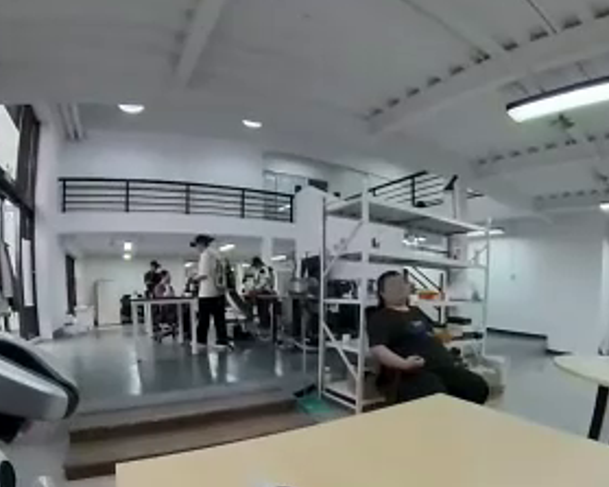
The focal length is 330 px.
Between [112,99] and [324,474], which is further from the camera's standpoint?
[112,99]

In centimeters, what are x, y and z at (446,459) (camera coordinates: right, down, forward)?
(31.5, 43.5, 56.3)

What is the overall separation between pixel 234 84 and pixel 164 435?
9.750ft

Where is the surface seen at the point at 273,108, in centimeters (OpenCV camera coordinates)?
(-26.8, -126.8, 312.3)

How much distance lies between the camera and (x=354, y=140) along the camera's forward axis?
3675 mm

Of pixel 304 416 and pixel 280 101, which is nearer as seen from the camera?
pixel 304 416

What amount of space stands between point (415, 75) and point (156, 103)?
216.3cm

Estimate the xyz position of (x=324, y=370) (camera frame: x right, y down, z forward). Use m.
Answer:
(0.219, 1.297, 3.226)

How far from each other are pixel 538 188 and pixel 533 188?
0.072 meters

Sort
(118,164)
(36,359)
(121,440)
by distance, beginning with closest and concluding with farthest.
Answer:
(36,359) → (121,440) → (118,164)

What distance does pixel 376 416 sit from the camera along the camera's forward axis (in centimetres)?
80.7

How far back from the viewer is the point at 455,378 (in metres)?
2.029

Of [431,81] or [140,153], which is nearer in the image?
[431,81]

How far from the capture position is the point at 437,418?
0.796m

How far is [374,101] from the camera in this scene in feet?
10.895

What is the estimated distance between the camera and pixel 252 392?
282.0cm

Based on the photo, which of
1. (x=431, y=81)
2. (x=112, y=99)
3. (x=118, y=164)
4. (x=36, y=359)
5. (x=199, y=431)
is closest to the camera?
(x=36, y=359)

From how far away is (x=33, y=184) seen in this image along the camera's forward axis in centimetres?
513.0

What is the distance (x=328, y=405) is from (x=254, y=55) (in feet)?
10.132

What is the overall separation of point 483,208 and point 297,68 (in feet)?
15.896

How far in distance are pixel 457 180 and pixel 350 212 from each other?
1387 millimetres

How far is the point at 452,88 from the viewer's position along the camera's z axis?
2735 mm

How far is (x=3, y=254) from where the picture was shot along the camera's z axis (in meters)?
2.346
